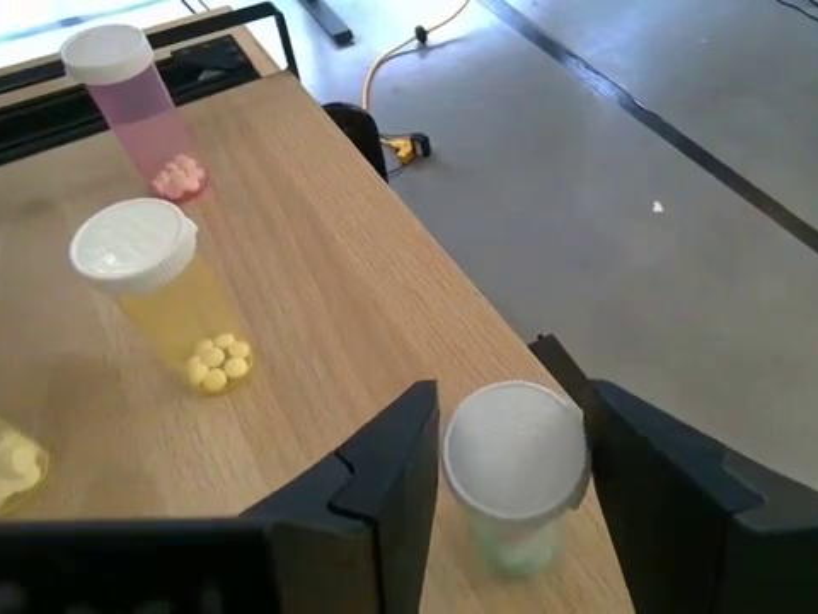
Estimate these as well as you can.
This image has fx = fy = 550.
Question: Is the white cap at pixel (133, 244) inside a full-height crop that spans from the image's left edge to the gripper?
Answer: yes

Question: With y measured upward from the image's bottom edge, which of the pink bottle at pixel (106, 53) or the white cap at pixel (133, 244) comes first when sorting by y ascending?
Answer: the white cap

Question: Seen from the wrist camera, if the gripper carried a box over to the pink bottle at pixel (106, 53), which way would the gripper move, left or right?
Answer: left

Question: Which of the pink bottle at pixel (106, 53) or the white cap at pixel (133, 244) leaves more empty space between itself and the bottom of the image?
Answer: the pink bottle

